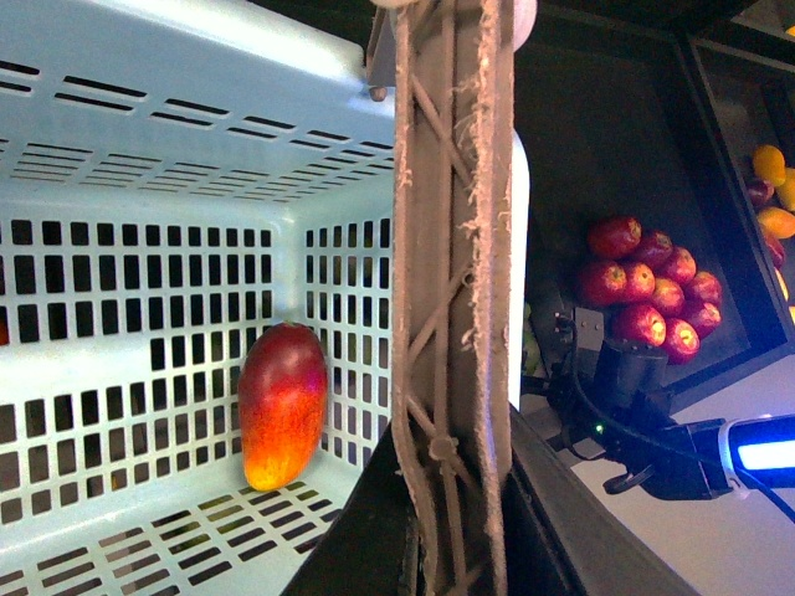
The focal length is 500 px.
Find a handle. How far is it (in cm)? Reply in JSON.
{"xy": [454, 248], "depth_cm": 7.3}
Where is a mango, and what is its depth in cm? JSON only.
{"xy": [283, 397], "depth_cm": 33.0}
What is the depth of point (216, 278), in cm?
35.0
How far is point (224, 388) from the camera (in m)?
0.36
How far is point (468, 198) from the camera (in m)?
0.07
